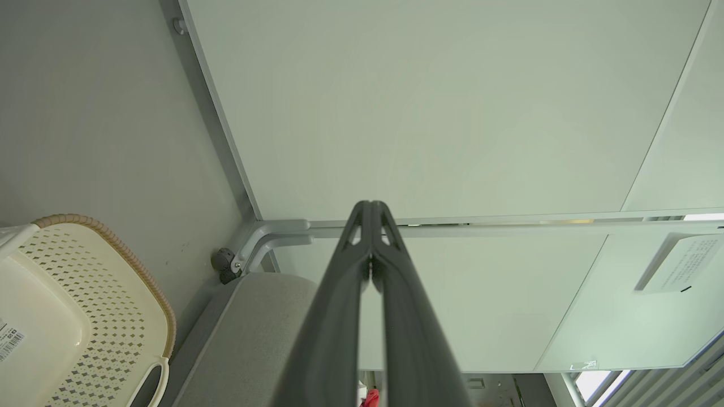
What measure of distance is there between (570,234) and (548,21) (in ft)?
2.148

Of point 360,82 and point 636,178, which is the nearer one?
point 360,82

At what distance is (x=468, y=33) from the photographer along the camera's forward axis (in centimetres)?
59.3

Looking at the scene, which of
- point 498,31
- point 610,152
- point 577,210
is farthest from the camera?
point 577,210

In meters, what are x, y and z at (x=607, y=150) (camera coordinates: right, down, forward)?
(0.643, -0.113, 0.714)

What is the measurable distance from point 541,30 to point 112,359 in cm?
99.9

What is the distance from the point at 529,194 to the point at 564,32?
0.426 m

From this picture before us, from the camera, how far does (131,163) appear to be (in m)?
0.539

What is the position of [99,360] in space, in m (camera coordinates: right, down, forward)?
(-0.416, 0.264, 0.406)

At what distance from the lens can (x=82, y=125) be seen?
446 mm

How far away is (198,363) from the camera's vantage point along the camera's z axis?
0.537 meters

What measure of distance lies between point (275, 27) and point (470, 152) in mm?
570

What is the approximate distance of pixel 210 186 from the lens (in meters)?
0.779

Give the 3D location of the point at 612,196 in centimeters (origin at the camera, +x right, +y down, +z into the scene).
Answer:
(72.9, 0.9, 79.2)

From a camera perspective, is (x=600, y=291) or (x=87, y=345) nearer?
(x=87, y=345)

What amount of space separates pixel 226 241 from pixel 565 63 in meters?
1.009

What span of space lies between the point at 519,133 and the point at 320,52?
0.531 metres

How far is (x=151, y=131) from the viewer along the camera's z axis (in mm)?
590

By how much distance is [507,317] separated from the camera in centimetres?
115.2

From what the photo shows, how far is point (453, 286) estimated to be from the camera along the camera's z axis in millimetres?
1062

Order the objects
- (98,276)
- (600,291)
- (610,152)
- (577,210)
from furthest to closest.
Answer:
(600,291), (577,210), (610,152), (98,276)

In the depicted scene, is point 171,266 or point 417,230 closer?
point 171,266

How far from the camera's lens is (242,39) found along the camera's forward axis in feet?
2.058
